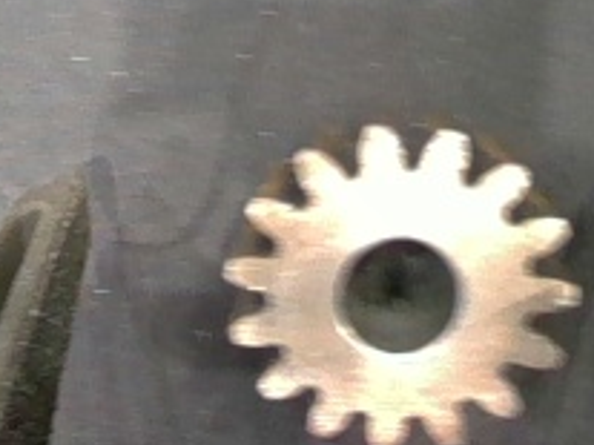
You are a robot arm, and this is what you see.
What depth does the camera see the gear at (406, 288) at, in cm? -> Somewhere near 12.2 centimetres.
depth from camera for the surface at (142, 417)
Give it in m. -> About 0.148 metres.
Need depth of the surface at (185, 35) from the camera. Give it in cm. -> The camera is 13.3 centimetres from the surface at (185, 35).
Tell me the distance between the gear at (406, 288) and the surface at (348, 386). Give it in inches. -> About 0.6 inches, straight-line.
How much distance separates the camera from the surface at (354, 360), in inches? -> It's roughly 4.6 inches from the lens.
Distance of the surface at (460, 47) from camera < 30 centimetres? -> Yes.
